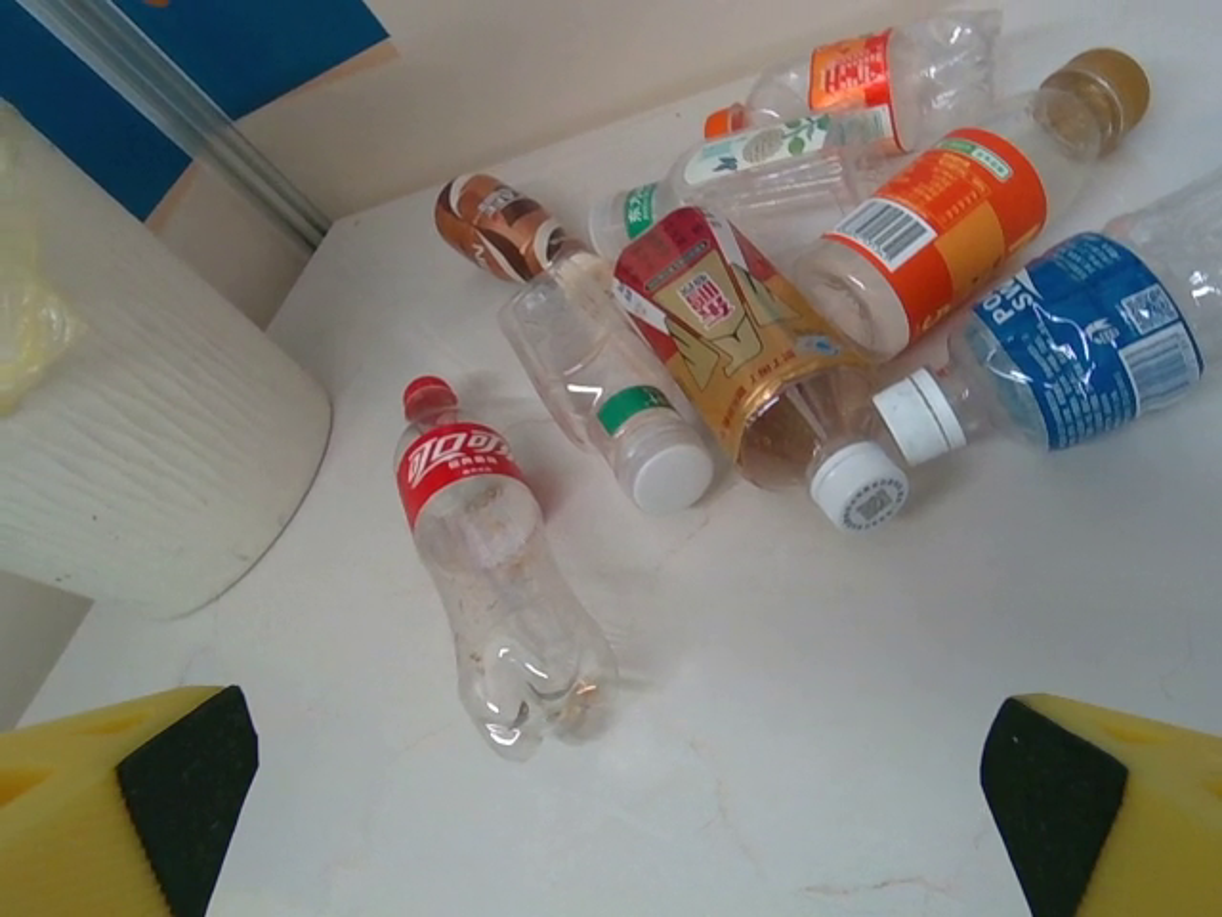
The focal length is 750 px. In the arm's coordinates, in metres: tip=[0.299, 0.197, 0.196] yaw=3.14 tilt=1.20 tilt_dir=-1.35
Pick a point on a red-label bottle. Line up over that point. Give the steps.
Red-label bottle: at (468, 554)
Spot straight below the gripper: below the image
Offset right in the image ≈ -0.150 m
Offset up in the image ≈ 0.142 m
Image right, in the arm's axes = (cos(yaw), sin(yaw)) = (cos(3.14), sin(3.14)) = (-1.000, 0.002)
Image up, in the arm's axes = (-sin(yaw), cos(yaw)) = (-0.002, -1.000)
Move = offset right × image right + offset up × image up = -0.150 × (-1.000, 0.002) + 0.142 × (-0.002, -1.000) = (0.150, -0.142) m
New position = tip + move = (0.299, 0.197) + (0.150, -0.142) = (0.449, 0.055) m
Length of the move = √(0.150² + (-0.142)²) = 0.207 m
Already lined up (within 0.02 m)? 0.207 ≥ 0.02, so no
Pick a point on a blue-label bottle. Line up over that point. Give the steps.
Blue-label bottle: at (1079, 335)
Spot straight below the gripper: below the image
Offset right in the image ≈ 0.094 m
Offset up in the image ≈ 0.143 m
Image right, in the arm's axes = (cos(yaw), sin(yaw)) = (cos(3.14), sin(3.14)) = (-1.000, 0.002)
Image up, in the arm's axes = (-sin(yaw), cos(yaw)) = (-0.002, -1.000)
Move = offset right × image right + offset up × image up = 0.094 × (-1.000, 0.002) + 0.143 × (-0.002, -1.000) = (-0.094, -0.143) m
New position = tip + move = (0.299, 0.197) + (-0.094, -0.143) = (0.205, 0.054) m
Length of the move = √((-0.094)² + (-0.143)²) = 0.171 m
Already lined up (within 0.02 m)? 0.171 ≥ 0.02, so no
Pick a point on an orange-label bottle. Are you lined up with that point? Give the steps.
Orange-label bottle: at (936, 220)
Spot straight below the gripper: below the image
Offset right in the image ≈ 0.071 m
Offset up in the image ≈ 0.219 m
Image right, in the arm's axes = (cos(yaw), sin(yaw)) = (cos(3.14), sin(3.14)) = (-1.000, 0.002)
Image up, in the arm's axes = (-sin(yaw), cos(yaw)) = (-0.002, -1.000)
Move = offset right × image right + offset up × image up = 0.071 × (-1.000, 0.002) + 0.219 × (-0.002, -1.000) = (-0.071, -0.219) m
New position = tip + move = (0.299, 0.197) + (-0.071, -0.219) = (0.228, -0.022) m
Length of the move = √((-0.071)² + (-0.219)²) = 0.230 m
Lined up (within 0.02 m)? 0.230 ≥ 0.02, so no
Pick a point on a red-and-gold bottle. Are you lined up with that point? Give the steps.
Red-and-gold bottle: at (736, 335)
Spot straight below the gripper: below the image
Offset right in the image ≈ -0.012 m
Offset up in the image ≈ 0.193 m
Image right, in the arm's axes = (cos(yaw), sin(yaw)) = (cos(3.14), sin(3.14)) = (-1.000, 0.002)
Image up, in the arm's axes = (-sin(yaw), cos(yaw)) = (-0.002, -1.000)
Move = offset right × image right + offset up × image up = -0.012 × (-1.000, 0.002) + 0.193 × (-0.002, -1.000) = (0.012, -0.193) m
New position = tip + move = (0.299, 0.197) + (0.012, -0.193) = (0.311, 0.004) m
Length of the move = √(0.012² + (-0.193)²) = 0.193 m
Lined up (within 0.02 m)? 0.193 ≥ 0.02, so no
